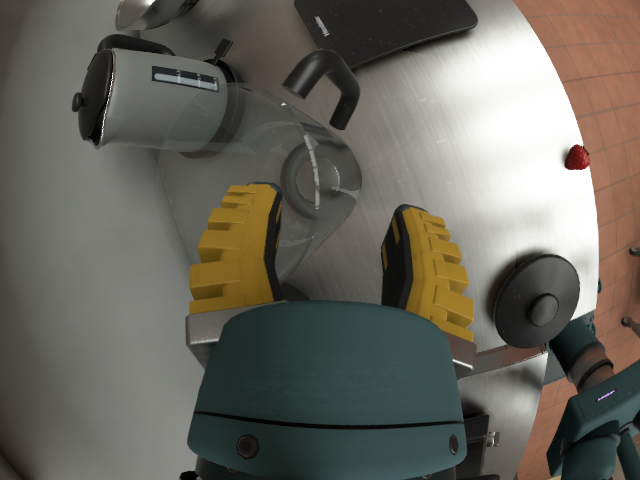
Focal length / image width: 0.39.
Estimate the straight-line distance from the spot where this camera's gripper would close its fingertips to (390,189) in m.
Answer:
0.211

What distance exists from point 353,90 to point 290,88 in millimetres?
79

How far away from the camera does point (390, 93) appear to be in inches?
10.57

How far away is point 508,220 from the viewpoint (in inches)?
10.03

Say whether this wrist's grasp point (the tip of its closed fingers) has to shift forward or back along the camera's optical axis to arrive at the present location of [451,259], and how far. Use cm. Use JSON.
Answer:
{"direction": "back", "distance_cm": 2.8}

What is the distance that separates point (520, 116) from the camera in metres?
0.214

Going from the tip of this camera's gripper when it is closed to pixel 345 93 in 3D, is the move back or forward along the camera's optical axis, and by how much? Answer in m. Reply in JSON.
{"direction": "forward", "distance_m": 0.069}

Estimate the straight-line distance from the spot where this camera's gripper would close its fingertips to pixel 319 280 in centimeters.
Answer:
26.3

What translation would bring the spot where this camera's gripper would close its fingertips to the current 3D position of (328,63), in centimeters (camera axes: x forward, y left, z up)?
(0.9, 0.2, 10.4)

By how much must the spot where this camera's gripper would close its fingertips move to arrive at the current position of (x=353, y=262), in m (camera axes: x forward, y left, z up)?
(0.228, -0.040, -0.036)

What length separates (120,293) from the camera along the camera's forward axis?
0.313 m

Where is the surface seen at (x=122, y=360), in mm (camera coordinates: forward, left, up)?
(276, 314, -191)

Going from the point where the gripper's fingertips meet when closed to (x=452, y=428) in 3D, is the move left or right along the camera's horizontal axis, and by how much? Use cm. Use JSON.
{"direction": "right", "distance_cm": 1.7}

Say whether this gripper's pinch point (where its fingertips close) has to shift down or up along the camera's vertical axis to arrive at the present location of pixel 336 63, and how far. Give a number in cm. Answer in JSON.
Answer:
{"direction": "up", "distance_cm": 10.9}

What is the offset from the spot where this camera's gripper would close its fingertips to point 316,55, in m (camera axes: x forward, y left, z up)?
(0.004, 0.009, 0.107)

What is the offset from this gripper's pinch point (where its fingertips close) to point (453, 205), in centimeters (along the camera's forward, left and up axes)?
(16.1, -15.9, 3.9)

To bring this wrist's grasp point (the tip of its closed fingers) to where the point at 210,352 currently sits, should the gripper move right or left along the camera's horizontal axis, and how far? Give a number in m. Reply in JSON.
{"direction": "left", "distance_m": 0.034}

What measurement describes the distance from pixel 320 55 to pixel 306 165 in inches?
7.17

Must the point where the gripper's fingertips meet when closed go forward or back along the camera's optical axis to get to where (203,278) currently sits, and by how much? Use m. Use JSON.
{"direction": "back", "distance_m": 0.053}
